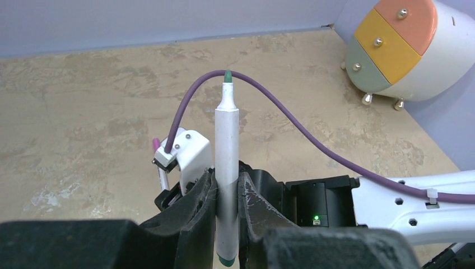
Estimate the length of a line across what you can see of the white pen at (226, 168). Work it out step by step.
True size ≈ 1.2 cm
Endpoints: (215, 168), (238, 168)
Size in the image = 238 − 215 = 23 px
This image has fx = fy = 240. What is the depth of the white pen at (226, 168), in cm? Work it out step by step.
Depth = focal length × true size / size in the image = 240 × 1.2 / 23 = 12.5 cm
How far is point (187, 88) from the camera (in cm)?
57.1
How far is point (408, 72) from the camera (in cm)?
53.2
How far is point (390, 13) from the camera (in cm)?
57.9
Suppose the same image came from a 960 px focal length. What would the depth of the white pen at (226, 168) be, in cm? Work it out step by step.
Depth = focal length × true size / size in the image = 960 × 1.2 / 23 = 50.1 cm
